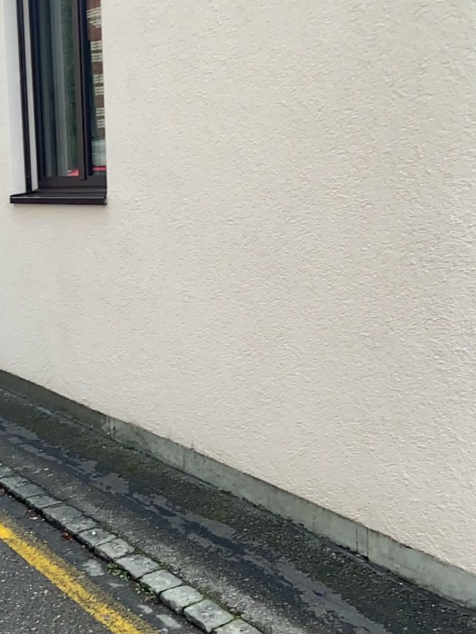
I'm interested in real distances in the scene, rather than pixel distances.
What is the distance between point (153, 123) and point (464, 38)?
181cm

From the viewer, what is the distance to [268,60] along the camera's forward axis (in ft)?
12.2

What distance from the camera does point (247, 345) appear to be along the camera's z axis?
4.00 metres

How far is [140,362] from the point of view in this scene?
4674 millimetres

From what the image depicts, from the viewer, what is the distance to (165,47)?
4262mm

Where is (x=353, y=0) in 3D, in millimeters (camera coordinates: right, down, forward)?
(417, -1149, 3326)

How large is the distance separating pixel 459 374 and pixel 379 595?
872 millimetres

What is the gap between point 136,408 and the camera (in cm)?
475

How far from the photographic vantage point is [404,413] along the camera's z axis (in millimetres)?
3383

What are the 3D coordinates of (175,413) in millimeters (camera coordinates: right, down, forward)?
(-315, 478, 4490)

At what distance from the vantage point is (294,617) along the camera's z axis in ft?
10.6

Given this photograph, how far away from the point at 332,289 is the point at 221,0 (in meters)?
1.37

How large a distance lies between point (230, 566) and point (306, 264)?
48.8 inches

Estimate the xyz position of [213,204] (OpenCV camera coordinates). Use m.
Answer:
(-0.11, -0.51, 4.09)

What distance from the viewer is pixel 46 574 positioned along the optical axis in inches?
139

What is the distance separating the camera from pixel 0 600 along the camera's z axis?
3295 millimetres
